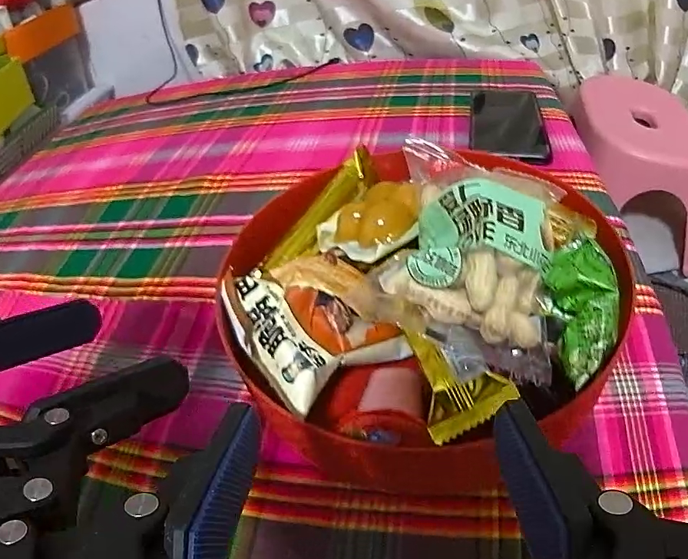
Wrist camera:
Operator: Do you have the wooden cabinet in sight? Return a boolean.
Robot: false
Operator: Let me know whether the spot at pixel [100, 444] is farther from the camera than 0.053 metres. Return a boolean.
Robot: true
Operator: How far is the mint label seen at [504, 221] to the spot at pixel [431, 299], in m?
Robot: roughly 0.043 metres
